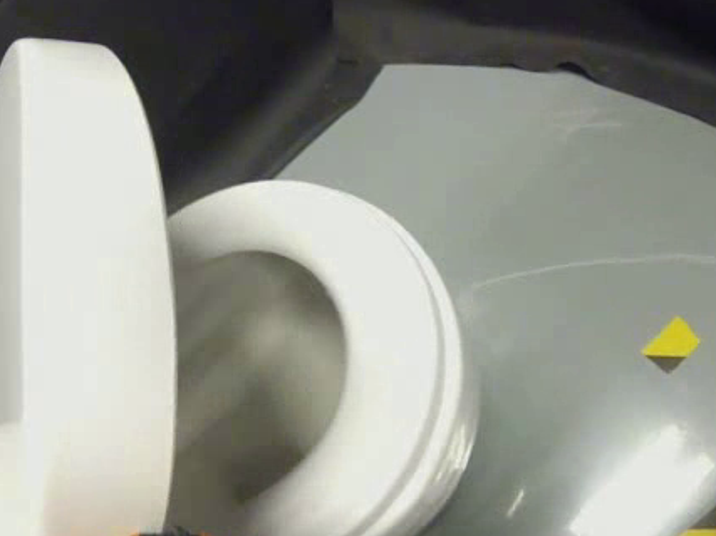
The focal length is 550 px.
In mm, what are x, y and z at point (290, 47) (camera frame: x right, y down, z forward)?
(-86, -438, 885)

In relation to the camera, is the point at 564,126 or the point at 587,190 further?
the point at 564,126

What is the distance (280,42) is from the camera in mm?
866

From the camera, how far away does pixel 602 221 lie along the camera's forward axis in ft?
2.234

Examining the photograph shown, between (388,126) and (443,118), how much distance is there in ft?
0.327

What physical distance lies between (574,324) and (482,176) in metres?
0.286

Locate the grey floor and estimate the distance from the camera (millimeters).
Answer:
(589, 196), 707 millimeters

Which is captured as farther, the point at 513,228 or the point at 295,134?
the point at 295,134

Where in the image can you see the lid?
(67, 315)

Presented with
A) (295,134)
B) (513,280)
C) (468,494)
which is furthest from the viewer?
(295,134)

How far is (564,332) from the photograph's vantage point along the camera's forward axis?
0.617m

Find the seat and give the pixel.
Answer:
(369, 365)

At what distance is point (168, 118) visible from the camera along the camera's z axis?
31.40 inches

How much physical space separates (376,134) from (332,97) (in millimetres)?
152

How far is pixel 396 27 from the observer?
93.6 centimetres

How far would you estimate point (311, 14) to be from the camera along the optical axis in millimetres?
873

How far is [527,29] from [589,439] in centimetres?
70.6

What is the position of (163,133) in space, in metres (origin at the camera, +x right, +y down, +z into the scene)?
(-0.291, -0.250, 0.805)

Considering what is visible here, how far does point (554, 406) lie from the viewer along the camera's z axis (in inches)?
22.50

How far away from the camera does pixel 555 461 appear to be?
1.754 feet

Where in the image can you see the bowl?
(260,365)
